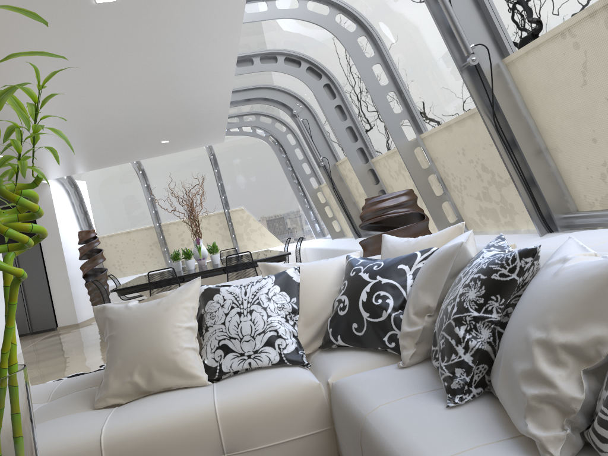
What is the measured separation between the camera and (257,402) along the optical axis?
2.19 metres

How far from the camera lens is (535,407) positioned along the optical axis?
4.10 ft

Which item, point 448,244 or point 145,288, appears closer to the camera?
point 448,244

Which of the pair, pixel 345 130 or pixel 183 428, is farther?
pixel 345 130

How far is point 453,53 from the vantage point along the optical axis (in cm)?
350

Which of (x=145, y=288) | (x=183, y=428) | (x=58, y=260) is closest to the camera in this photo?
(x=183, y=428)

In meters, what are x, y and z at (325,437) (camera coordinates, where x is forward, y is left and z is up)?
(2.21, -0.09, -0.88)

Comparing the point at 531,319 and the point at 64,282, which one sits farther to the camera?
the point at 64,282

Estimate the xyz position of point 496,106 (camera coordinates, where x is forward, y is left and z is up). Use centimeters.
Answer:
(355, -130, 82)

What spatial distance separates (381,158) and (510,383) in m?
4.97

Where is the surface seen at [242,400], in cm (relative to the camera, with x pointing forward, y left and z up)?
(220, 26, -72)

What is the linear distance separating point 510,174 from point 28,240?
10.5 ft

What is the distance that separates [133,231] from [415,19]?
8827 millimetres

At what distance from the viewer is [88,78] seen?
16.6 ft

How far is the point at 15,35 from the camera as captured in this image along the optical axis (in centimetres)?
387

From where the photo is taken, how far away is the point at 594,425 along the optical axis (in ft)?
3.81

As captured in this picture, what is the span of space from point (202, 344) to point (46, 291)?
29.9 ft

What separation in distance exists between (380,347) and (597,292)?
124cm

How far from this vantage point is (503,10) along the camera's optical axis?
131 inches

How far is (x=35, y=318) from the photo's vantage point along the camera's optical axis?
414 inches

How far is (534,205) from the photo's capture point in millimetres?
3576

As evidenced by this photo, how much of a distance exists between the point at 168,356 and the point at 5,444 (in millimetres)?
1371

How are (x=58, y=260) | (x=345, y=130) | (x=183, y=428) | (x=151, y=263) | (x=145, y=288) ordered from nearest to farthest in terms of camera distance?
(x=183, y=428), (x=345, y=130), (x=145, y=288), (x=58, y=260), (x=151, y=263)
